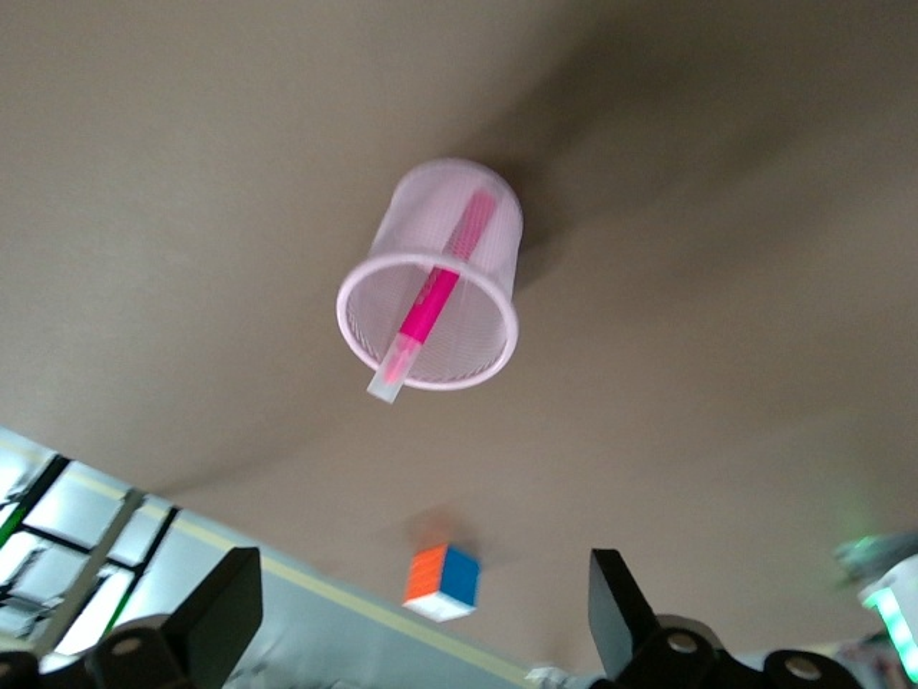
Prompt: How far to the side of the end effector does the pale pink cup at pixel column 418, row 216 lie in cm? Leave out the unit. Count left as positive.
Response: 1.2

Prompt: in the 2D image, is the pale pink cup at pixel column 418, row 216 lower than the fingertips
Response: no

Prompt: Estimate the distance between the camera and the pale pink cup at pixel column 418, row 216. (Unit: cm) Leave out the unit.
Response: 27.4

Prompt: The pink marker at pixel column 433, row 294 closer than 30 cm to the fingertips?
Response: yes

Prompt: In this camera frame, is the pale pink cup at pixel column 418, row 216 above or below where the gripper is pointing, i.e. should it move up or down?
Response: up

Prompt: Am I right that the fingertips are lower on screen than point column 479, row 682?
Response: no

